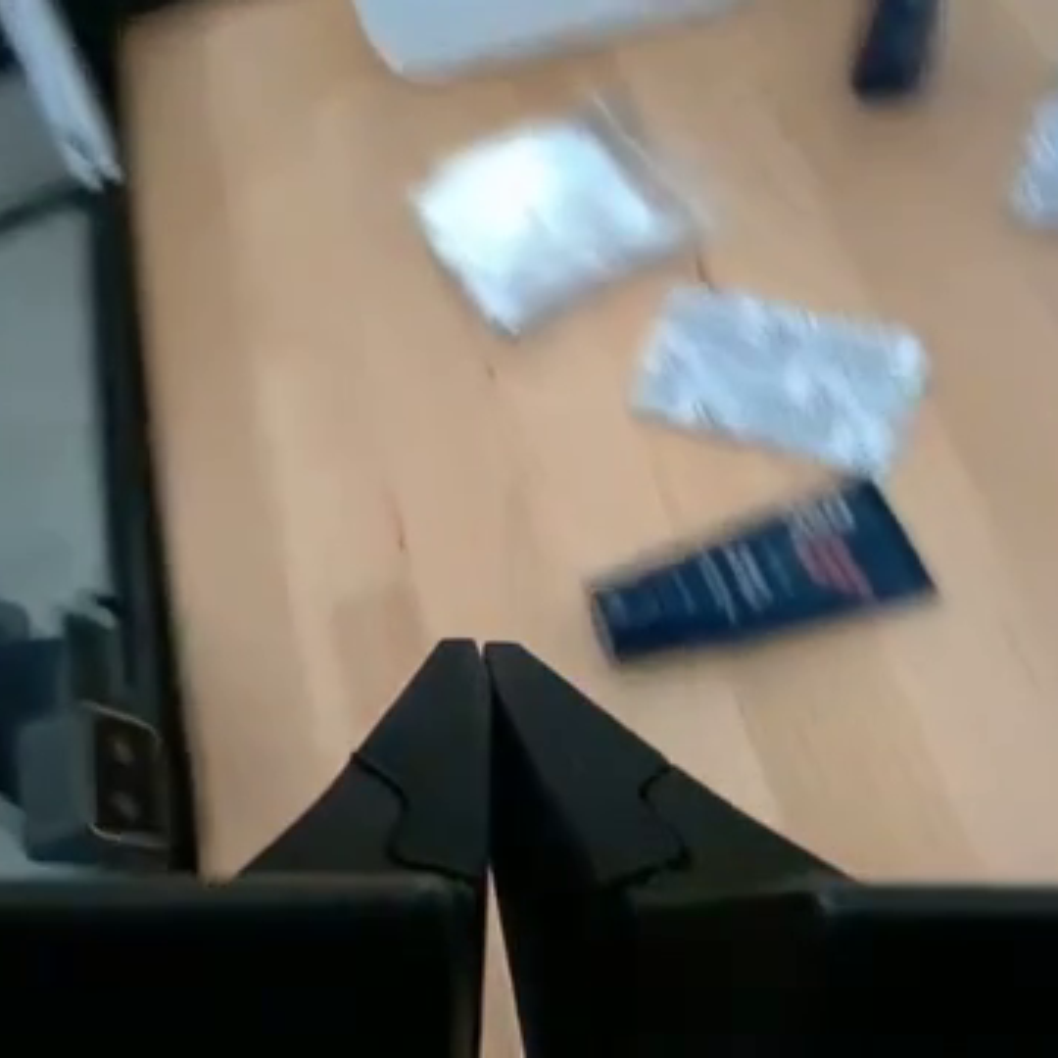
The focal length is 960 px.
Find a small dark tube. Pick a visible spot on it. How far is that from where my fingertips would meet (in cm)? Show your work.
Where the fingertips would meet: pixel (488, 690), depth ≈ 10.9 cm
Small dark tube: pixel (818, 562), depth ≈ 29.9 cm
Forward = object depth − fingertip depth = 29.9 − 10.9 = 19.0 cm
Right of the fingertips ≈ 12.2 cm
Down from the fingertips ≈ -0.7 cm
Straight-line distance = √(forward² + right² + down²) = √(19.0² + 12.2² + (-0.7)²) = 22.6 cm
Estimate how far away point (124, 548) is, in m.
0.39
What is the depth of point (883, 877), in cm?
27.2
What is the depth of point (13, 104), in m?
0.54
